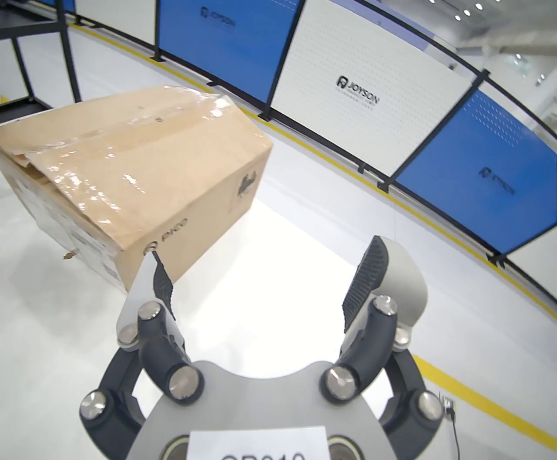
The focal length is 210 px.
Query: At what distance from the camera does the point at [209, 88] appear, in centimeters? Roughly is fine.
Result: Looking through the camera, the point at [209, 88] is about 222 centimeters away.
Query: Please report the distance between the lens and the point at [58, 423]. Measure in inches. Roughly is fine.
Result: The distance from the camera to the point at [58, 423] is 8 inches.
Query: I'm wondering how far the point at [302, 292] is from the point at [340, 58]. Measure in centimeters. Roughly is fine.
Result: The point at [340, 58] and the point at [302, 292] are 214 centimeters apart.
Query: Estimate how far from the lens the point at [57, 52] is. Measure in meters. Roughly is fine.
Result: Seen from the camera, the point at [57, 52] lies at a depth of 1.81 meters.
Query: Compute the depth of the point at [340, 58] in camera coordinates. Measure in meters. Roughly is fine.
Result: Seen from the camera, the point at [340, 58] lies at a depth of 1.72 meters.
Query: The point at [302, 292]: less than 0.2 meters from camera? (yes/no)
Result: No
